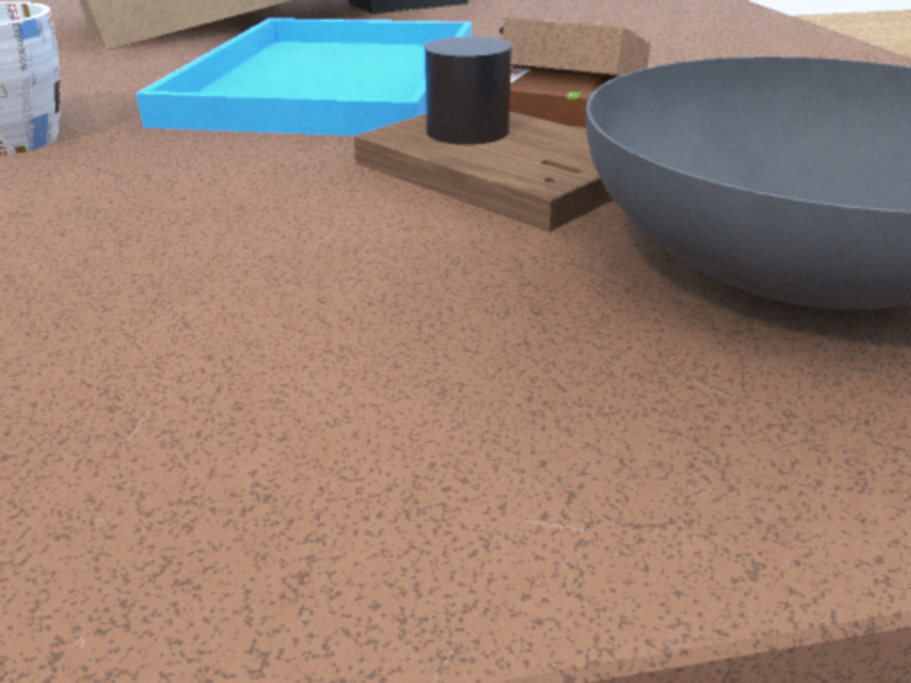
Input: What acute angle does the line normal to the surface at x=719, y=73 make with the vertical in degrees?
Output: around 83°
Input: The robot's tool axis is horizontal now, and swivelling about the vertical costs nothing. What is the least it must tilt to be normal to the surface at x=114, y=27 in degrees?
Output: around 0°
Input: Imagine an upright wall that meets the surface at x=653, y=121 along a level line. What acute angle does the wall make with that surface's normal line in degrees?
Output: around 61°
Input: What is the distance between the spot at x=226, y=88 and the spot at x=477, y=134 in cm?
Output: around 20.4 cm
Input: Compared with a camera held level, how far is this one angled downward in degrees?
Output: around 32°
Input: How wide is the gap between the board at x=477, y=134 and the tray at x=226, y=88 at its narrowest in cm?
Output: around 0.4 cm
